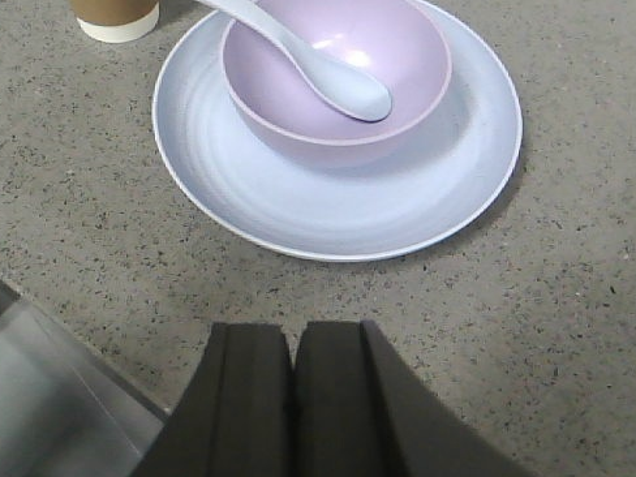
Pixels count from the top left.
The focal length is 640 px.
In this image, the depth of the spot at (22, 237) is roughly 36.7cm.
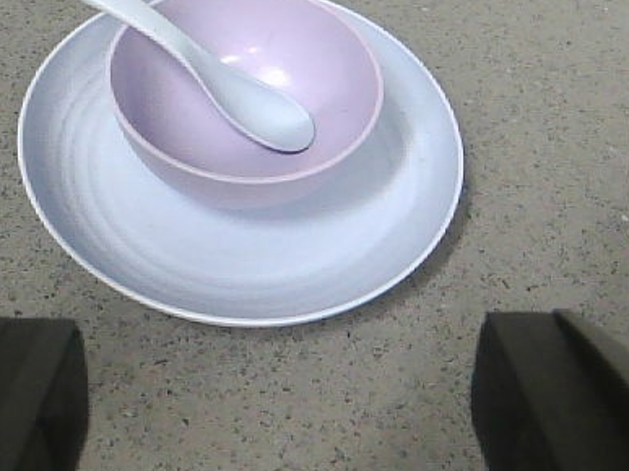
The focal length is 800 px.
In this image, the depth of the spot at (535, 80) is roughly 50.3cm.
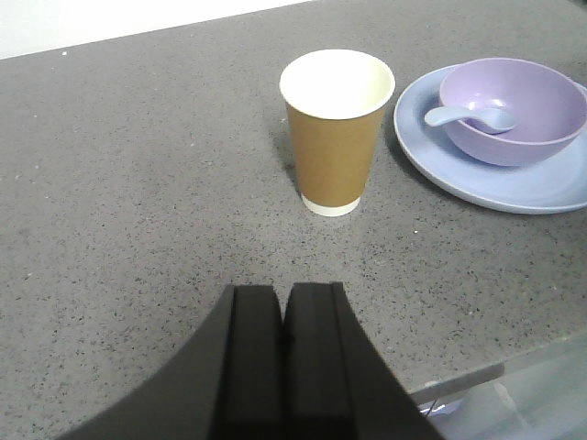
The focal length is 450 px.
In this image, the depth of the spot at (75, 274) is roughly 40.1cm.
